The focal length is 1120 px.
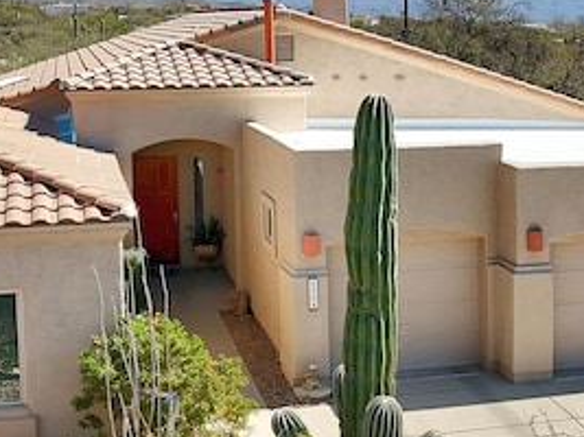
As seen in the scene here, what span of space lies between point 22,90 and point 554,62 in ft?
124

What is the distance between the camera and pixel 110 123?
2212 cm

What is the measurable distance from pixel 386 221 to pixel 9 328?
17.9ft

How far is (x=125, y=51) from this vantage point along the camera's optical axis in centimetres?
2714

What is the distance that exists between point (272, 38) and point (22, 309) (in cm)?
1181

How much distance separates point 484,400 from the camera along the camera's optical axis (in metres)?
18.3

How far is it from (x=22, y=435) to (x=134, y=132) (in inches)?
347

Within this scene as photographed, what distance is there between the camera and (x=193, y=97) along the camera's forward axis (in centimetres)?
2232

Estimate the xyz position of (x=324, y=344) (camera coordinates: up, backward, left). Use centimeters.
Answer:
(-211, -1886, -55)

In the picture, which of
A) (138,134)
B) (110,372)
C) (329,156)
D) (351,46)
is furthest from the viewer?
(351,46)

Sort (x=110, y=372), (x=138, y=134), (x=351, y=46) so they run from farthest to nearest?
(x=351, y=46), (x=138, y=134), (x=110, y=372)

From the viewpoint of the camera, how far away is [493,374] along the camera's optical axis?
64.5 feet

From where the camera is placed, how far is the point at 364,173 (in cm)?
1272

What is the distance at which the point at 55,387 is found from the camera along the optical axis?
14.9 metres

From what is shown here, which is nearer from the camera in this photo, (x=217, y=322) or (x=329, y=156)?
(x=329, y=156)

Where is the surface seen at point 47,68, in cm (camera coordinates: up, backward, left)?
(415, -3115, 680)

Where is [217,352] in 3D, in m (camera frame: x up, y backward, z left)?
(-2.45, -20.43, 1.36)

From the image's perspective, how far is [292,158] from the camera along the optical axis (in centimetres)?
1881

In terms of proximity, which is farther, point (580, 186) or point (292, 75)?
point (292, 75)

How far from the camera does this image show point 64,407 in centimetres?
1491

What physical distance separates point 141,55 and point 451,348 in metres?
9.23

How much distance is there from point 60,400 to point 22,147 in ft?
18.8

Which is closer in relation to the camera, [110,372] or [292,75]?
[110,372]
